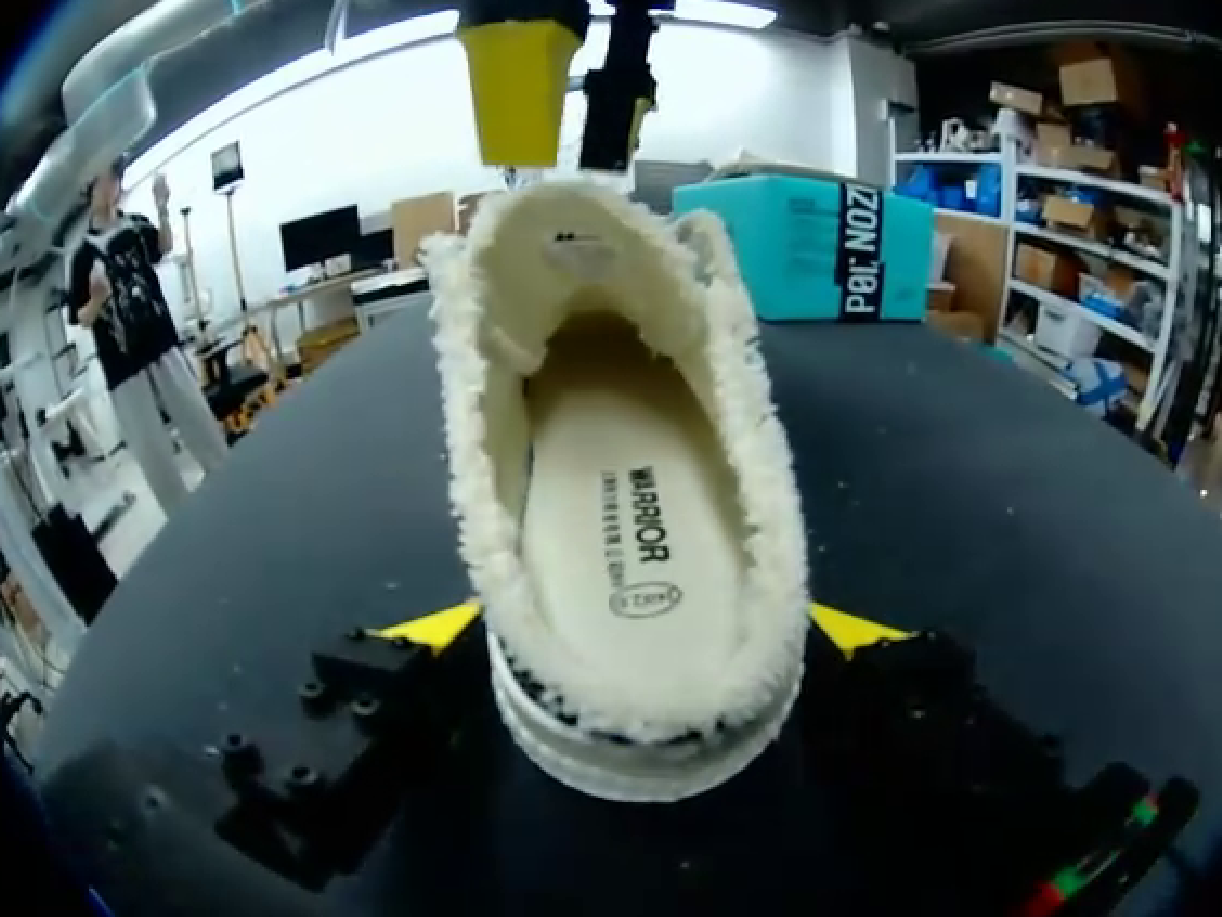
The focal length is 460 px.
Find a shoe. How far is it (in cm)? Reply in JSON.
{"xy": [544, 321], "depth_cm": 14.8}
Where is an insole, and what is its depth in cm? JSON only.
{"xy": [631, 521], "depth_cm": 12.5}
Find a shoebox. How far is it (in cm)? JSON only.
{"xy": [828, 246], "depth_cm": 39.0}
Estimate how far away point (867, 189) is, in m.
0.368
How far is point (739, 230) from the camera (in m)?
0.443
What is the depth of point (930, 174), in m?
2.468
